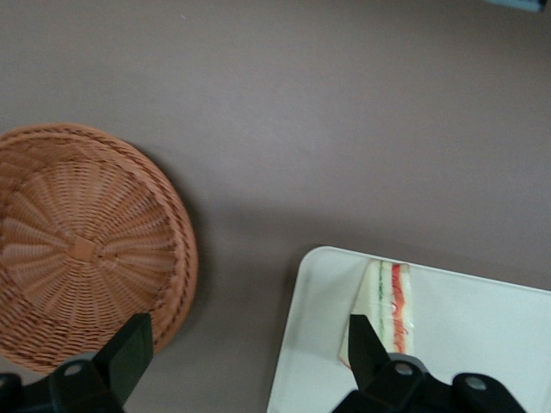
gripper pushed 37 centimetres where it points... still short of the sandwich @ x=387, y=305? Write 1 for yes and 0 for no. 0
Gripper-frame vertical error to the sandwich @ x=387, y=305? down: 9 centimetres
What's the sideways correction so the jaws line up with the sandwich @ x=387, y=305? right: 14 centimetres
